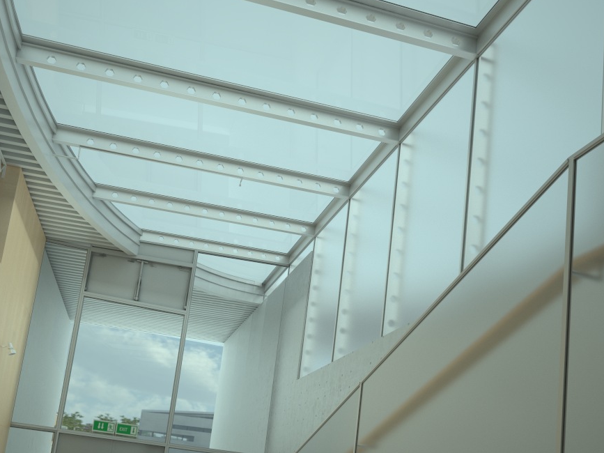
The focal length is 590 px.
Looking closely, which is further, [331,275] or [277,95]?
[331,275]

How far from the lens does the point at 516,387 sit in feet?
6.20

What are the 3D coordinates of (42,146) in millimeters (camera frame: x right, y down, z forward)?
(-3380, -995, 8230)

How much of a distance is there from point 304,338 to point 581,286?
8712mm

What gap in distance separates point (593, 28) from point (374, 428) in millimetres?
3565

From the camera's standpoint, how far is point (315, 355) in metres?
9.45

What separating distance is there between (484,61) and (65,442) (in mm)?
8862

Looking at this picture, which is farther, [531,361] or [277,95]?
[277,95]

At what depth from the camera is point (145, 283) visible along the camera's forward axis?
1169 centimetres

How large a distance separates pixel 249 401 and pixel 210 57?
6.58 meters

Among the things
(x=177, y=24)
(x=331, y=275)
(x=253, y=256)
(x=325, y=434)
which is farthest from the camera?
(x=253, y=256)

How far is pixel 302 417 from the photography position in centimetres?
920

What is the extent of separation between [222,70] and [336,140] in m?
1.91

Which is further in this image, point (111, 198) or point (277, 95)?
point (111, 198)

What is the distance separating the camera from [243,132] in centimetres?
855

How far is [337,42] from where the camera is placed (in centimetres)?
691

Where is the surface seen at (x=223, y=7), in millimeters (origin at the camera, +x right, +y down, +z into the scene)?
(-763, -2028, 6533)

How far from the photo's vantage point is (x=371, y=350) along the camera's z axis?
715 cm

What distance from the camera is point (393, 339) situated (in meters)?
6.64

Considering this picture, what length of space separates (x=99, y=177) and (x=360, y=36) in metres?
5.13

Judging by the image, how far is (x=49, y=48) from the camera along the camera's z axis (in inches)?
282

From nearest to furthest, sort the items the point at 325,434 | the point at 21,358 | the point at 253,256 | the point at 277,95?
the point at 325,434, the point at 277,95, the point at 21,358, the point at 253,256

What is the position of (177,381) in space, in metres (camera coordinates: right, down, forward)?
(-2.39, 2.90, 11.03)
